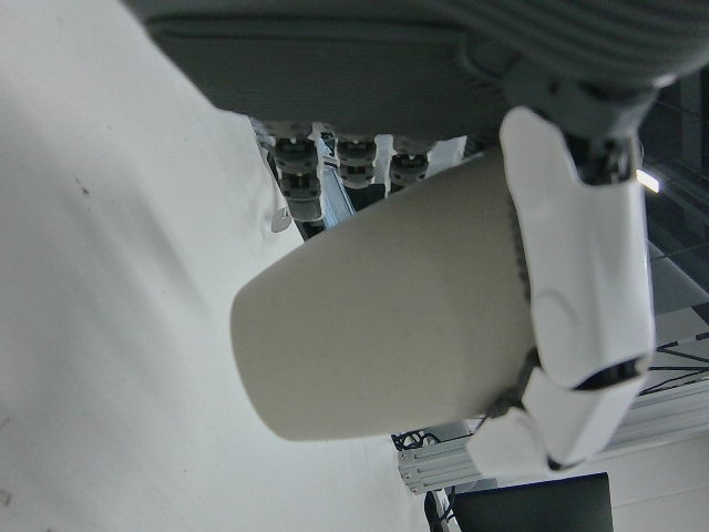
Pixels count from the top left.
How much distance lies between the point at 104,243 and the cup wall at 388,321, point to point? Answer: Approximately 18.8 cm.
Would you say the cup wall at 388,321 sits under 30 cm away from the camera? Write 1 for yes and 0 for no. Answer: 1
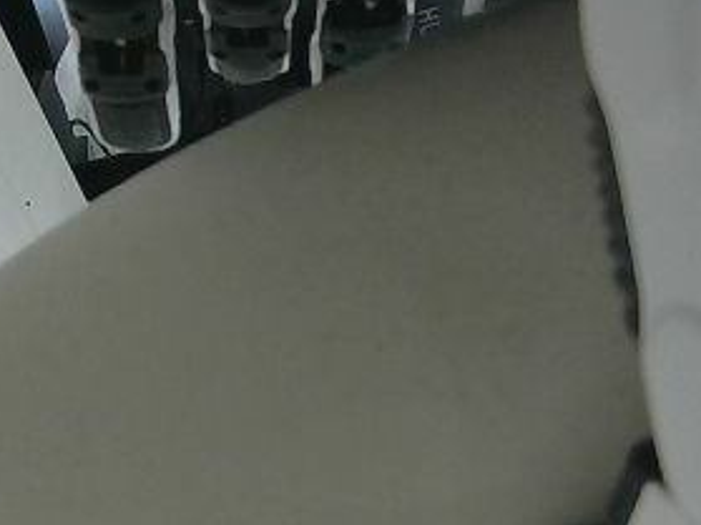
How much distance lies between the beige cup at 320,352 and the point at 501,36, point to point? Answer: Approximately 3.6 cm.
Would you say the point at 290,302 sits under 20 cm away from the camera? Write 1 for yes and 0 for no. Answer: 1
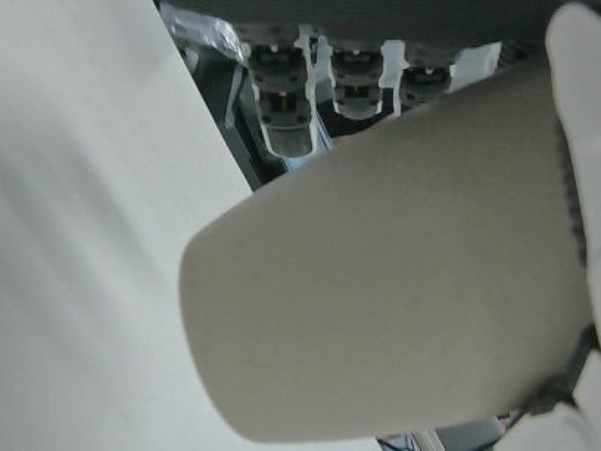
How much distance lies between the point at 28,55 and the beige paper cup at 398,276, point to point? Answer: Approximately 24.0 cm.
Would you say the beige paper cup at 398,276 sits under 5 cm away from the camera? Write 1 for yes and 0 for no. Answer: 0
